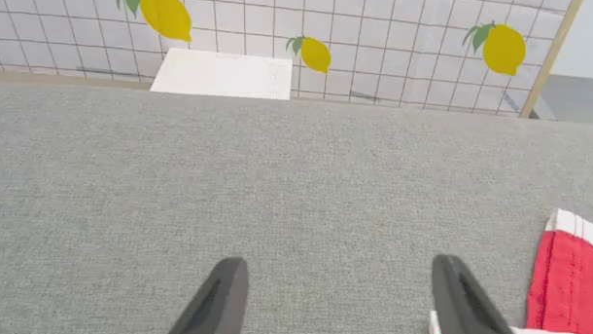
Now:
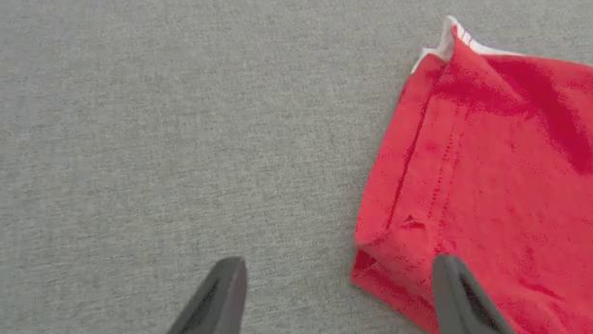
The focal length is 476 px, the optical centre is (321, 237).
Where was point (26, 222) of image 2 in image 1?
[187, 265]
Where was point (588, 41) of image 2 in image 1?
out of view
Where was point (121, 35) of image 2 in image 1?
[263, 145]
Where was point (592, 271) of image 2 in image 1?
out of view
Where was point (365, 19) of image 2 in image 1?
[444, 164]
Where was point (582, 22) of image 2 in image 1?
out of view
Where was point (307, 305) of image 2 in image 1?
out of view
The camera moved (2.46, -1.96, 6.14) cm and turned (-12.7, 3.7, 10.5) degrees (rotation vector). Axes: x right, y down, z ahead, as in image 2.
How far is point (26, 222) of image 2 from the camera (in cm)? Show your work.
Same point in image 1: (187, 265)
Lens distortion: small
With the camera's turn undone = (187, 265) rotated by (12.7, -3.7, -10.5) degrees = (150, 187)
Shift in x = 150 - 26 = 124 px
Pixels from centre = 150 - 321 = -171 px
Depth = (focal length * move right - pixels from centre * move ahead) / shift = (476 * 2.46 - (-171) * 6.14) / 124 = (1170.96 - (-1049.94)) / 124 = 2220.9 / 124 = 17.9 cm
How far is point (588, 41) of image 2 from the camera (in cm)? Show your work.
Same point in image 1: out of view, so can't triangulate
Depth by eye: about 24.7 cm
